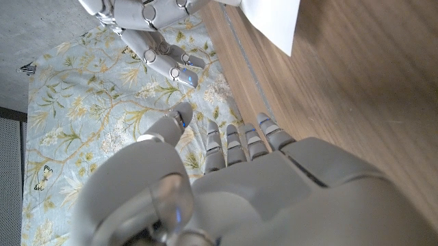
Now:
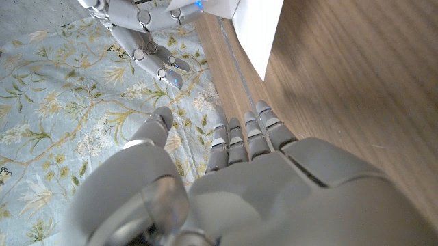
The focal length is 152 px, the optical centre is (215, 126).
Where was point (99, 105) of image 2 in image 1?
[118, 106]
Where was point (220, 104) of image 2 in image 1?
[231, 95]
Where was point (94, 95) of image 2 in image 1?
[113, 96]
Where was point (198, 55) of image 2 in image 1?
[206, 47]
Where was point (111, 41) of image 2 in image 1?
[124, 44]
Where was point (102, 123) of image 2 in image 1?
[121, 122]
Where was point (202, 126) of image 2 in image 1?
[214, 119]
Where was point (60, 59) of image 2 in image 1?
[82, 66]
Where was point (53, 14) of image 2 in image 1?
[74, 25]
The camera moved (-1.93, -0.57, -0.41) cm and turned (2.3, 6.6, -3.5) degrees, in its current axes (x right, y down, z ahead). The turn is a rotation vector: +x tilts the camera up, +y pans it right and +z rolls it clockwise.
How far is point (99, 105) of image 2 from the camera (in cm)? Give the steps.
Match in image 1: (118, 106)
Lens distortion: small
With the camera's turn undone = (118, 106) rotated by (-2.3, -6.6, 3.5) degrees = (93, 104)
Disparity in x = 93 - 99 = -6 px, too small to triangulate
Depth ≈ 57.4 cm
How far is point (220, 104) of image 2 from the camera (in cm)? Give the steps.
Match in image 1: (231, 95)
Lens distortion: small
With the camera's turn undone = (231, 95) rotated by (-2.3, -6.6, 3.5) degrees = (215, 102)
Disparity in x = 215 - 220 = -5 px, too small to triangulate
Depth ≈ 59.3 cm
